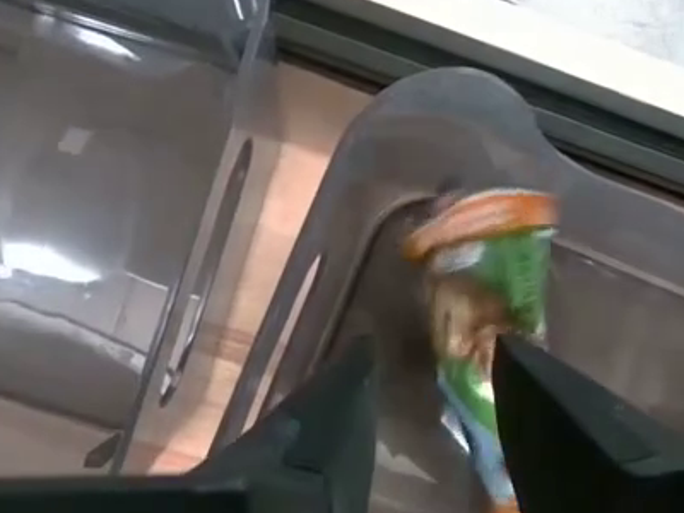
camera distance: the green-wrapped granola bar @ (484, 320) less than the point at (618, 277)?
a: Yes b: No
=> a: Yes
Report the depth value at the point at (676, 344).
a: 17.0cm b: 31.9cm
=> a: 17.0cm
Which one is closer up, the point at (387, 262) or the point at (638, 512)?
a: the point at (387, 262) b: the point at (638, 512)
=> b: the point at (638, 512)
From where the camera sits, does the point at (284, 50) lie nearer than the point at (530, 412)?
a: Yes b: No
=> b: No
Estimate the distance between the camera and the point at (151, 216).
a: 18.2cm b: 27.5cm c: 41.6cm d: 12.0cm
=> a: 18.2cm
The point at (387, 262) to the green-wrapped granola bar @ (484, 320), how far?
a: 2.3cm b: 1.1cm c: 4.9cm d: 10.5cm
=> c: 4.9cm
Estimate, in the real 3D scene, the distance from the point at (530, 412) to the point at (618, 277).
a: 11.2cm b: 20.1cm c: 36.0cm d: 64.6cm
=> a: 11.2cm
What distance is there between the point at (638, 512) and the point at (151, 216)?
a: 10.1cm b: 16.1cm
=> b: 16.1cm
